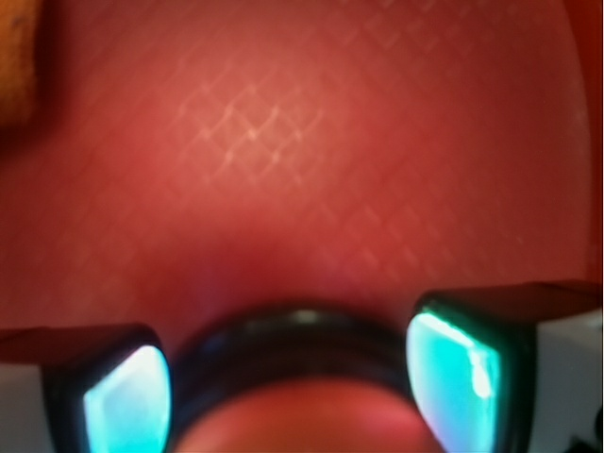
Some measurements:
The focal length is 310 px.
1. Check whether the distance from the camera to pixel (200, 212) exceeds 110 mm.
No.
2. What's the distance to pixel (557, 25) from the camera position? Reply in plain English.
It's roughly 88 mm from the lens.
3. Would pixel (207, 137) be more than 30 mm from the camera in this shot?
Yes.
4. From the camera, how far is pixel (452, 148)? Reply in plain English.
Around 87 mm.
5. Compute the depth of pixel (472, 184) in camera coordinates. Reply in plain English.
I'd say 89 mm.
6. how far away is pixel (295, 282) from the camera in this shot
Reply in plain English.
Estimated at 86 mm.
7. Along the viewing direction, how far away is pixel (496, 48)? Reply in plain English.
Approximately 87 mm.
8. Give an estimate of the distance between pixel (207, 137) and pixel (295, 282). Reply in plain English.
Straight line: 46 mm.
